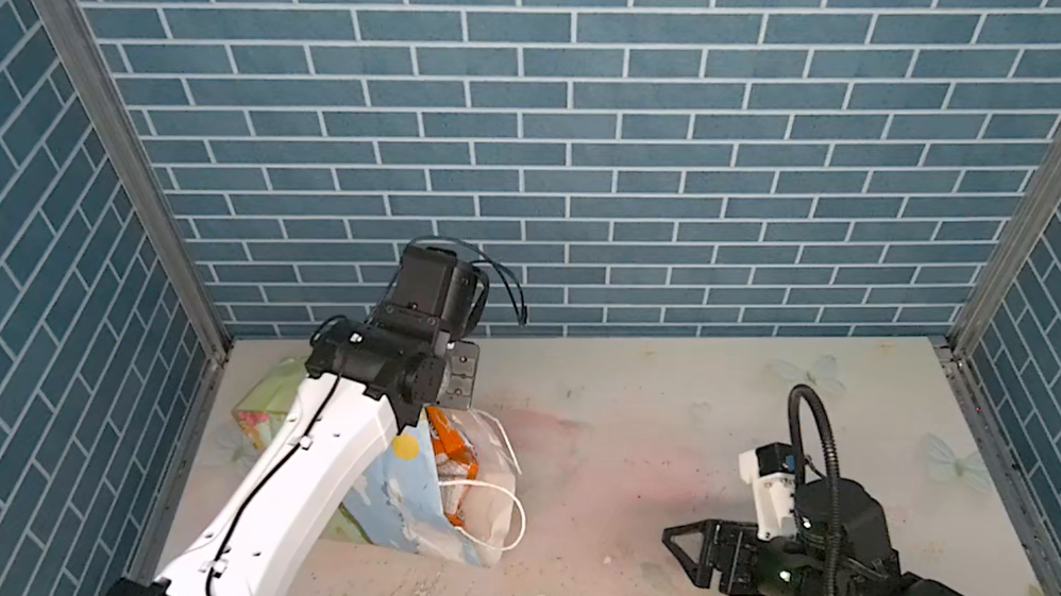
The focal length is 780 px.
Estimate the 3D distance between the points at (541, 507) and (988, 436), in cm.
69.5
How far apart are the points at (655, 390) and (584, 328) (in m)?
0.173
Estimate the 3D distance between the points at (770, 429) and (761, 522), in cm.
43.2
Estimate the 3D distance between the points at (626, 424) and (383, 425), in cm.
64.0
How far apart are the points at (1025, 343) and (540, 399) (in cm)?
70.9
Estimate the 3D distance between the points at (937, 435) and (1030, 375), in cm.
15.2
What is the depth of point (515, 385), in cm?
118.1
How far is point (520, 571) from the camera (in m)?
0.987
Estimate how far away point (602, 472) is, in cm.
110.1
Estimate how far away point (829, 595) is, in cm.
62.5
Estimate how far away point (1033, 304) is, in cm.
111.6
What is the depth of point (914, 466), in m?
1.096
